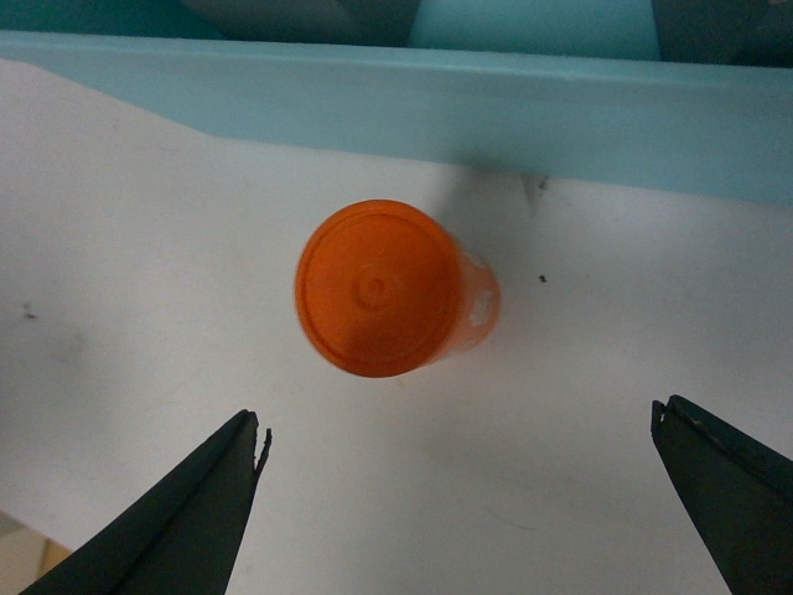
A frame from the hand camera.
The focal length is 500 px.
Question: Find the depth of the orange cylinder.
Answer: about 5.1 inches

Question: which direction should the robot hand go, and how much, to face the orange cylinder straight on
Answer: left 0.4 inches, then up 0.2 inches

